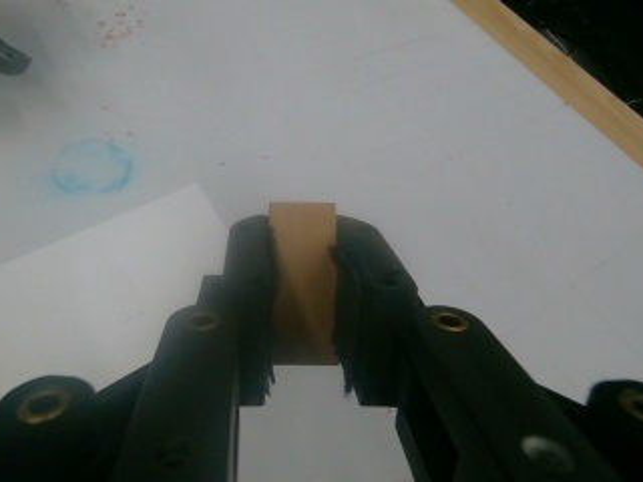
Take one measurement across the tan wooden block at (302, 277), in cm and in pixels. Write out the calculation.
Physical size ≈ 3.6 cm
Edge pixels: (302, 203), (304, 364)
Size in pixels = √((304 − 302)² + (364 − 203)²) = 161 px
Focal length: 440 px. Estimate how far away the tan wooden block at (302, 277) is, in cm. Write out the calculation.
Distance from the camera = focal length × physical size / size in pixels = 440 × 3.6 / 161 = 9.8 cm
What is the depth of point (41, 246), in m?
0.245
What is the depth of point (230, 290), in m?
0.080
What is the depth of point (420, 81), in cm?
36.8
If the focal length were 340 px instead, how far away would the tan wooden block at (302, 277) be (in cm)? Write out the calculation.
Distance from the camera = focal length × physical size / size in pixels = 340 × 3.6 / 161 = 7.6 cm
